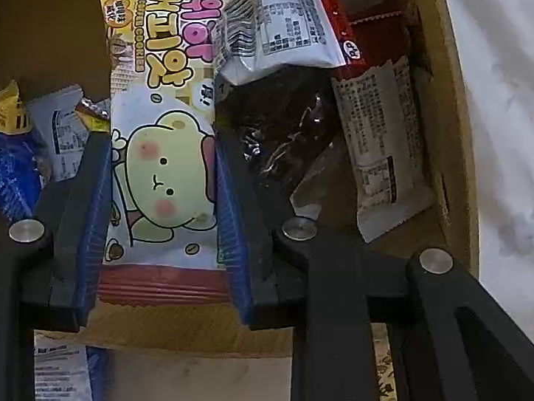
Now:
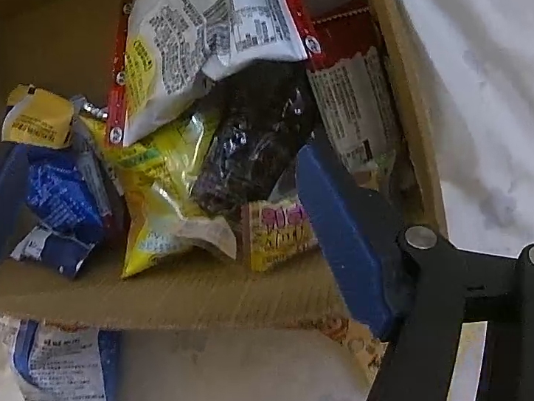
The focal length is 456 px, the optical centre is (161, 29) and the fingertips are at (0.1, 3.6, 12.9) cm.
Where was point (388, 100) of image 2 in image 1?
[415, 115]
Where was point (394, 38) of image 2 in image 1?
[446, 52]
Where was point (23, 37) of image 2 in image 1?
[19, 19]
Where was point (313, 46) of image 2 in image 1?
[352, 52]
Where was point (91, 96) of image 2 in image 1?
[89, 89]
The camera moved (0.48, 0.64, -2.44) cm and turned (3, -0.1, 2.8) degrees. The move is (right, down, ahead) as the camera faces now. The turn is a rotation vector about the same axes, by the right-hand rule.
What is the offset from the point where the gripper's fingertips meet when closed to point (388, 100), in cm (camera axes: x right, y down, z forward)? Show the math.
In image 1: (415, 115)
Lens distortion: too large to triangulate
Estimated depth ≈ 19.9 cm
Right of the camera ≈ 11.0 cm
Down from the camera ≈ 3.4 cm
From the fingertips = (right, down, depth) − fingertips = (11.0, 3.4, 19.9) − (0.1, 3.6, 12.9) = (10.9, -0.2, 7.0) cm
Would closing now pinch that exact spot? no
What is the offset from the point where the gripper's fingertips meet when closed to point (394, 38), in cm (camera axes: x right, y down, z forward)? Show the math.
In image 1: (446, 52)
Lens distortion: too large to triangulate
Estimated depth ≈ 13.1 cm
Right of the camera ≈ 7.4 cm
Down from the camera ≈ 0.3 cm
From the fingertips = (right, down, depth) − fingertips = (7.4, 0.3, 13.1) − (0.1, 3.6, 12.9) = (7.3, -3.3, 0.2) cm
Would closing now pinch that exact spot? no
